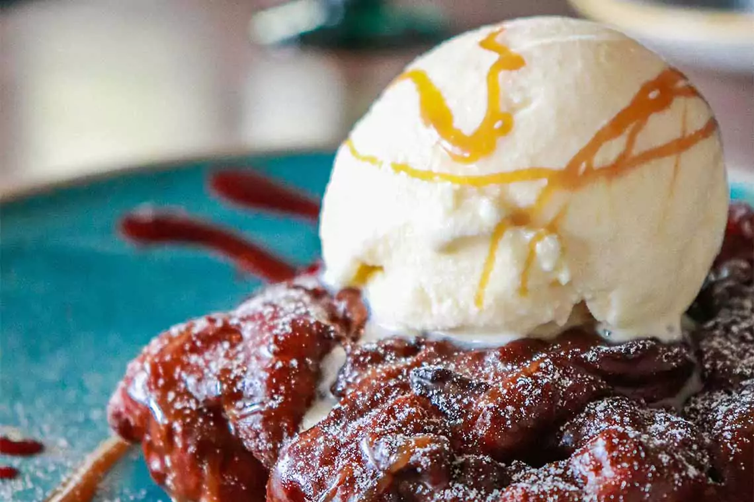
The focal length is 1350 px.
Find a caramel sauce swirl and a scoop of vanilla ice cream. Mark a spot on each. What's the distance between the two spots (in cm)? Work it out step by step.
Caramel sauce swirl: at (553, 177), depth ≈ 17.8 cm
Scoop of vanilla ice cream: at (528, 189), depth ≈ 17.8 cm
Gap in the image plane ≈ 0.4 cm
Depth gap = 17.8 − 17.8 = 0.0 cm
Straight-line distance = √(gap in the image plane² + depth gap²) = √(0.4² + 0.0²) = 0.4 cm
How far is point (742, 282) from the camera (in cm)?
20.1
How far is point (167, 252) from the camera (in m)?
0.264
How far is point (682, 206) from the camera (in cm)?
18.1
